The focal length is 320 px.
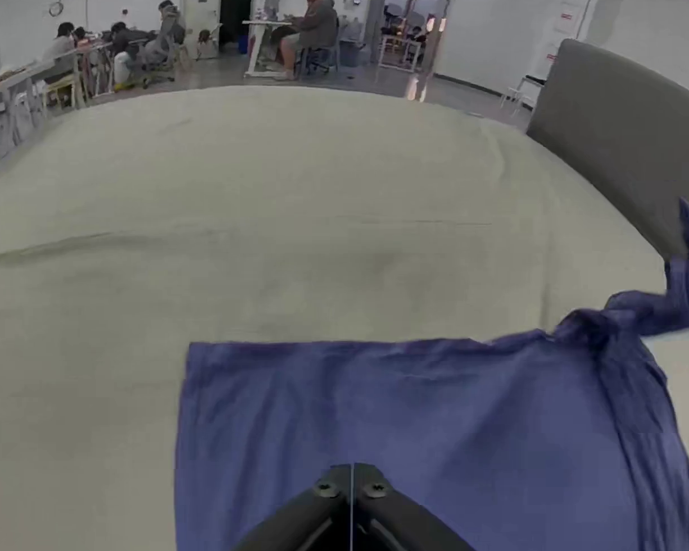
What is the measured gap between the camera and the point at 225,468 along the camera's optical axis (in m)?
0.18

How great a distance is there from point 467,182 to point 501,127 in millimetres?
802

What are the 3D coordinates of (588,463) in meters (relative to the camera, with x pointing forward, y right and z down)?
(0.210, 0.239, 0.171)

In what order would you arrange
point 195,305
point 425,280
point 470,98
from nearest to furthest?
point 195,305 < point 425,280 < point 470,98

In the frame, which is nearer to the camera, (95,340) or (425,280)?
(95,340)

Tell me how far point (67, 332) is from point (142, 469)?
17.0 cm

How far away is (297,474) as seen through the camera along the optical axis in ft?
0.62

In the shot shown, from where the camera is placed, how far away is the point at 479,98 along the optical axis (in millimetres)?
5600

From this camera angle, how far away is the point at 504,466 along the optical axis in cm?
20.7

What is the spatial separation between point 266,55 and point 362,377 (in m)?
4.56

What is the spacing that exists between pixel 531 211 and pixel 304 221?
0.45m

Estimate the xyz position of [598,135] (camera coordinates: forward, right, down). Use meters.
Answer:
(0.855, 0.895, -0.550)

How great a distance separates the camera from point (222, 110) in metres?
0.75

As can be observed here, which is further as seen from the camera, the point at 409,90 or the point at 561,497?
the point at 409,90

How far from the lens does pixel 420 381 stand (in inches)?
10.12

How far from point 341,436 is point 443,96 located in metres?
5.50

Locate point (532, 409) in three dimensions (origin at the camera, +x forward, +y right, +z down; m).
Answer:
(0.249, 0.179, 0.120)

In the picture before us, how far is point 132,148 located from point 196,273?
0.46 m

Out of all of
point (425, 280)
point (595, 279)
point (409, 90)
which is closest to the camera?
point (425, 280)

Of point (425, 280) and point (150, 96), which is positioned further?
point (150, 96)

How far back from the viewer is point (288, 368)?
249 mm

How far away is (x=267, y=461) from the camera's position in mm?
192

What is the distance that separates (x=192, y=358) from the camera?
0.802ft
